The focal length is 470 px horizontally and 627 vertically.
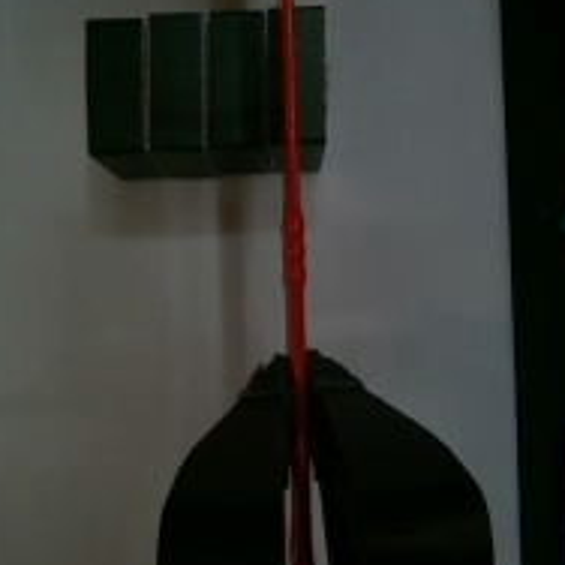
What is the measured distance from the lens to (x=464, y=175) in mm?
205

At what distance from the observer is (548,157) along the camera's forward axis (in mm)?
205

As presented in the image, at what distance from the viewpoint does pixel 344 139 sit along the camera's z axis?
0.206m

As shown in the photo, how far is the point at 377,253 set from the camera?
8.07 inches

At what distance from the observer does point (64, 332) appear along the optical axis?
0.205 m

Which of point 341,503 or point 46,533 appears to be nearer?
point 341,503

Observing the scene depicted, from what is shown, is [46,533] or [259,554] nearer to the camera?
[259,554]

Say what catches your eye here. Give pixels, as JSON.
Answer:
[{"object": "roll", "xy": [211, 88]}, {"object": "knife", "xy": [287, 238]}]

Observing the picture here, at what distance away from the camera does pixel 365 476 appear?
7.9 cm

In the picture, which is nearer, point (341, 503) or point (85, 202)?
point (341, 503)

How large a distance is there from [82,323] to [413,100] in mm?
161

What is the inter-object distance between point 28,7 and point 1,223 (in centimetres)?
7.2

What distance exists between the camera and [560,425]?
20.2 centimetres

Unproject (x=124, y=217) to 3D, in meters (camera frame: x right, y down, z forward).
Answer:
(-0.069, -0.021, 0.206)

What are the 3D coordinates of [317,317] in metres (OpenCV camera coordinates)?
(0.015, 0.011, 0.205)

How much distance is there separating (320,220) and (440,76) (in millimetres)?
69

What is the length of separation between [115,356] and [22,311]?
45 millimetres

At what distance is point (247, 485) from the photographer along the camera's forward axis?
0.254 feet
